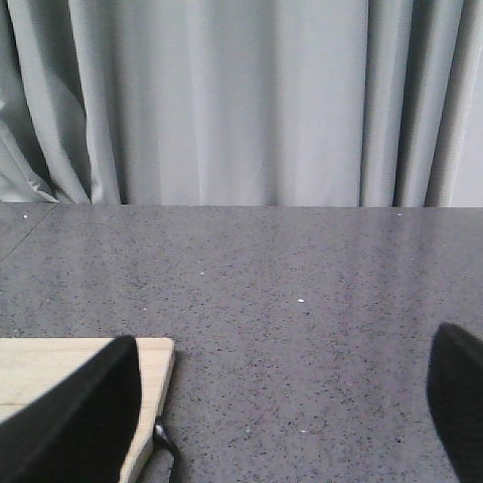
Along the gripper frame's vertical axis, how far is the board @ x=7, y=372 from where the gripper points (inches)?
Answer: It's 6.2 inches down in the gripper's frame.
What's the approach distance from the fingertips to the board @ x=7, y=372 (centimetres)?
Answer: Estimated 21.4 centimetres.
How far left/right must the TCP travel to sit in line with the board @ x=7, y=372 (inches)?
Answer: 8.1 inches to the left, roughly.
